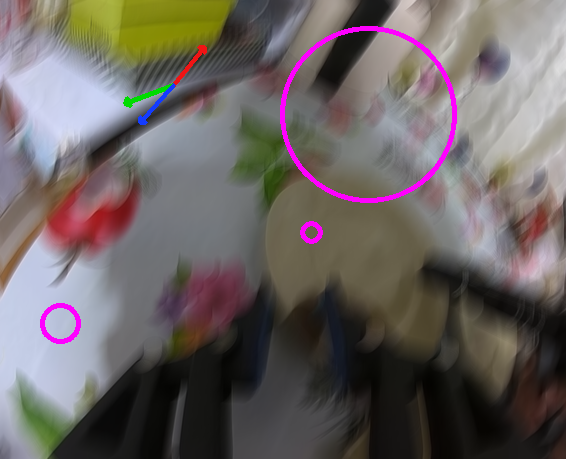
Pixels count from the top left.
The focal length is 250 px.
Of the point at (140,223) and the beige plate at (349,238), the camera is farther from the beige plate at (349,238).
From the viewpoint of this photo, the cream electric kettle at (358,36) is 16.1 cm away.
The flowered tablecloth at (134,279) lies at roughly 10.8 cm from the camera.
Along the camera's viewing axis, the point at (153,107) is 18.9 cm out.
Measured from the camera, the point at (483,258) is 25.8 cm away.
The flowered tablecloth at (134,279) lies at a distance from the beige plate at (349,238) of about 13.4 cm.
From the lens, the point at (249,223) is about 15.0 cm away.
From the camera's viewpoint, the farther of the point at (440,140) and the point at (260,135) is the point at (440,140).
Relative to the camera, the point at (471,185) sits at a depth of 39.1 cm.
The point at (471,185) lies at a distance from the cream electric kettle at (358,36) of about 39.7 cm.
